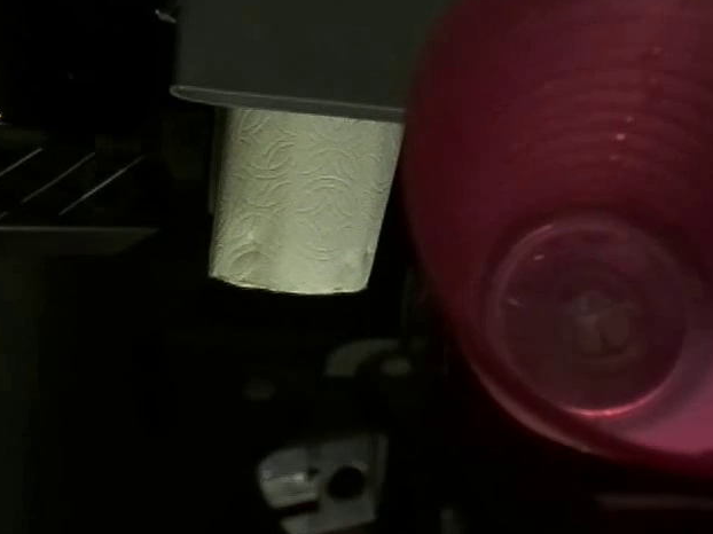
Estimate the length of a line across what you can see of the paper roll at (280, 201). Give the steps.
True size ≈ 13.1 cm
Opposite edges: (216, 195), (385, 212)
Size in the image = √((385 - 216)² + (212 - 195)²) = 170 px
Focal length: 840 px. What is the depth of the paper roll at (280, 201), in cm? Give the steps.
Distance from the camera = focal length · true size / size in the image = 840 · 13.1 / 170 = 64.7 cm
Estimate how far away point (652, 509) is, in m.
0.09
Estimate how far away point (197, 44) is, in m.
0.41
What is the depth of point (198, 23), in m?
0.41
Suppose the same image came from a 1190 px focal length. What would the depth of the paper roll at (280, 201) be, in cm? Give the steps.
Distance from the camera = focal length · true size / size in the image = 1190 · 13.1 / 170 = 91.7 cm
